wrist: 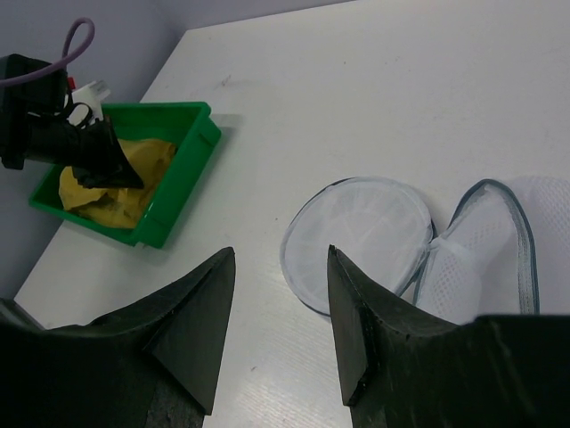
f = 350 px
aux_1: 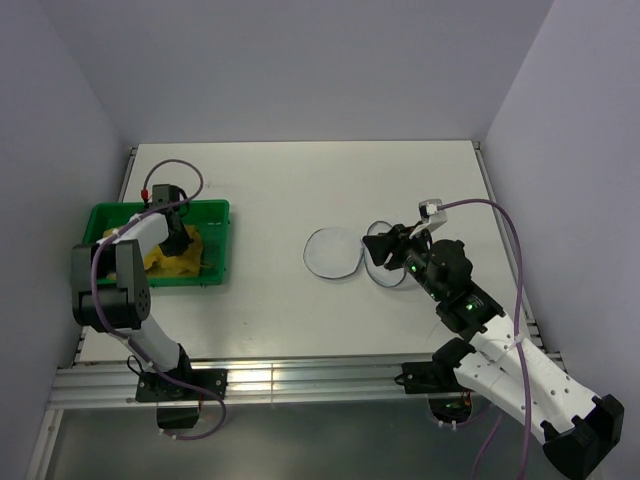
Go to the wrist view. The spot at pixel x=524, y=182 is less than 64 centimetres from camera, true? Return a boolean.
true
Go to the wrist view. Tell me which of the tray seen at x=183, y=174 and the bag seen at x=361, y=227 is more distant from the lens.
the tray
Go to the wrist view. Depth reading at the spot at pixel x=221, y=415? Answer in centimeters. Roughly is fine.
37 centimetres
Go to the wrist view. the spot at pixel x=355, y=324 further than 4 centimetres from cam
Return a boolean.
true
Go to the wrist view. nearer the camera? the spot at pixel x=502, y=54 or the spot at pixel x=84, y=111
the spot at pixel x=502, y=54
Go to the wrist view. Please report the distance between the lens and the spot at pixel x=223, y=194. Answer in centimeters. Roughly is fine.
53 centimetres
